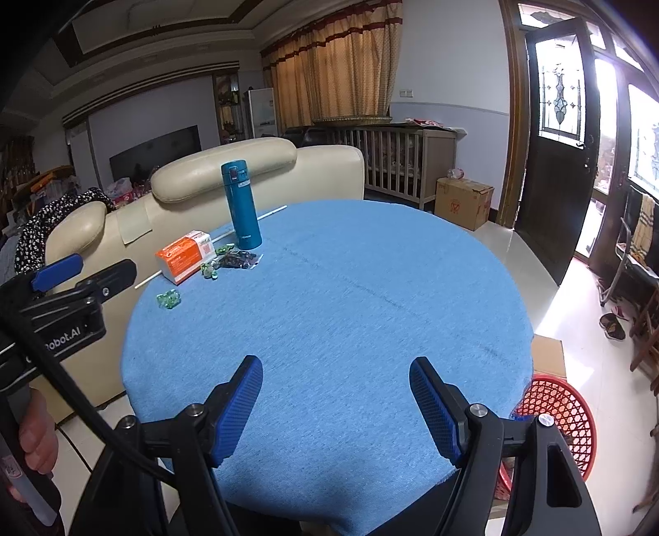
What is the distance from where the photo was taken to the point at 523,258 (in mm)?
1632

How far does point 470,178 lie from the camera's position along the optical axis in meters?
2.108

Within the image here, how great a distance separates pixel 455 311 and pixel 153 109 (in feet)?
14.705

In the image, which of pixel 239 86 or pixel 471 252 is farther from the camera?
pixel 239 86

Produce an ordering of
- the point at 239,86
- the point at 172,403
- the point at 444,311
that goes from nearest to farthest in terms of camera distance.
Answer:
the point at 172,403, the point at 444,311, the point at 239,86

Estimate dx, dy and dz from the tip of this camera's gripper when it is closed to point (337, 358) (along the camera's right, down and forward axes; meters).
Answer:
(0.005, 0.057, 0.207)

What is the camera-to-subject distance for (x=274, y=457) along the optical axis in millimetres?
230

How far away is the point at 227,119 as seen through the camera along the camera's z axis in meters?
3.269

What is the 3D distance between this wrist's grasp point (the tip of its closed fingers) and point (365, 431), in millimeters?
175

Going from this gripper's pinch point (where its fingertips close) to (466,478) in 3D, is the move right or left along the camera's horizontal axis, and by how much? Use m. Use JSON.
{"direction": "right", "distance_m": 0.033}

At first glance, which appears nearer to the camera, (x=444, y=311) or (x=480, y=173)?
(x=444, y=311)

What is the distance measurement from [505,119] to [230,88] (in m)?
4.034

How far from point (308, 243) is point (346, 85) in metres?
3.089

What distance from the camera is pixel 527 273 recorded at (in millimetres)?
1482

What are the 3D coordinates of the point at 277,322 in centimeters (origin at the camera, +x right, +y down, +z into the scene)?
(-9.0, 5.2, 40.0)

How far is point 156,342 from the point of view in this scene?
37.0 cm

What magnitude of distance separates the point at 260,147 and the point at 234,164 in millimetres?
329

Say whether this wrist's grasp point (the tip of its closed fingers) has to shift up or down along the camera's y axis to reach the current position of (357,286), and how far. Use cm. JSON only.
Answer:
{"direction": "up", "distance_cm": 4.4}

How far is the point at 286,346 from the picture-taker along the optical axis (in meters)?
0.359

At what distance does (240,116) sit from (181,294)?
14.259 ft

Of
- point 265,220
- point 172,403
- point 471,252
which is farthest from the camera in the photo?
point 265,220

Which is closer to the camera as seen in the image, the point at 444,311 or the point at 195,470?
the point at 195,470

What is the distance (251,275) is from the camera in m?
0.514

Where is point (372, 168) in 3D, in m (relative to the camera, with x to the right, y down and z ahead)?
(0.384, -1.183, 2.235)

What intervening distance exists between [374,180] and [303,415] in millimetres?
2407

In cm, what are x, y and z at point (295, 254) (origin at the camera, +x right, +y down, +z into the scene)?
(-8.6, -8.1, 56.8)

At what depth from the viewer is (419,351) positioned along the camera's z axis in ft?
1.103
